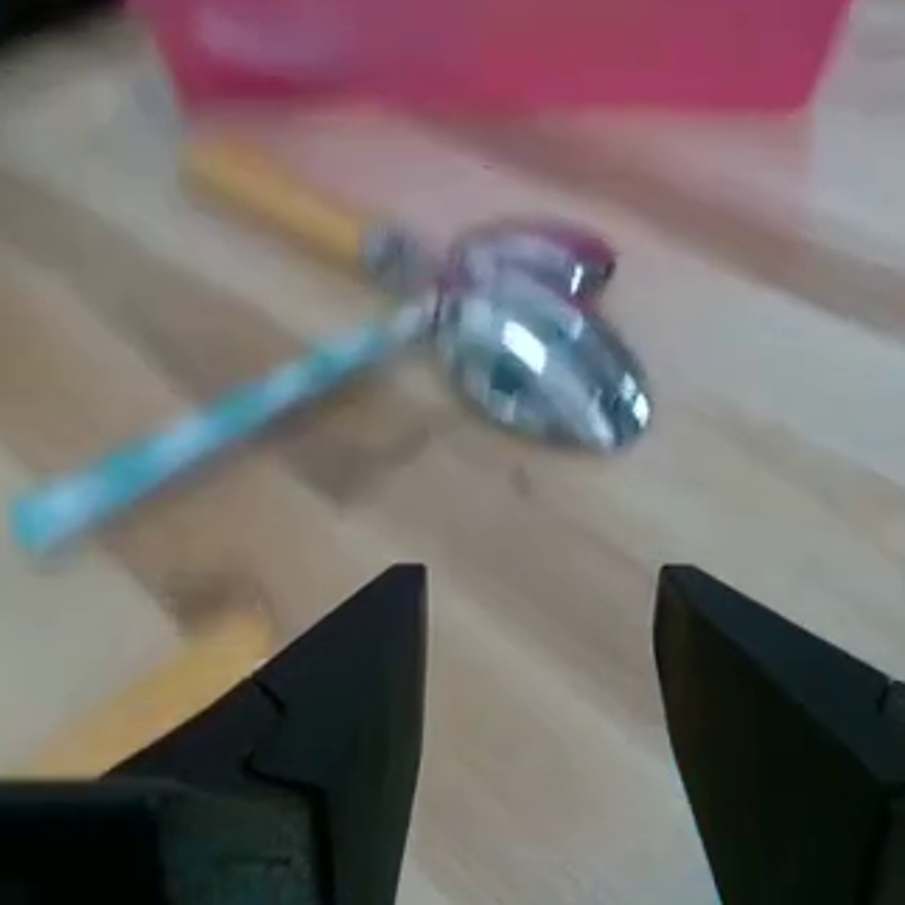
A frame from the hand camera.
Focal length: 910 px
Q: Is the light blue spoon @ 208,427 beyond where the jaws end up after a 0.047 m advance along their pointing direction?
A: yes
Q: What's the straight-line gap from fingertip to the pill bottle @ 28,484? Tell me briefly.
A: I don't see a pill bottle.
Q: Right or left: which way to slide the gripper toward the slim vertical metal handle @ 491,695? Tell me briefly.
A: This photo doesn't show any slim vertical metal handle.
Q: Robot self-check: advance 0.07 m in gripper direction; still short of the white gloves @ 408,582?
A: This photo doesn't show any white gloves.
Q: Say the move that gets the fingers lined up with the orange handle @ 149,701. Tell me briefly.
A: 0.071 m left and 0.051 m down.
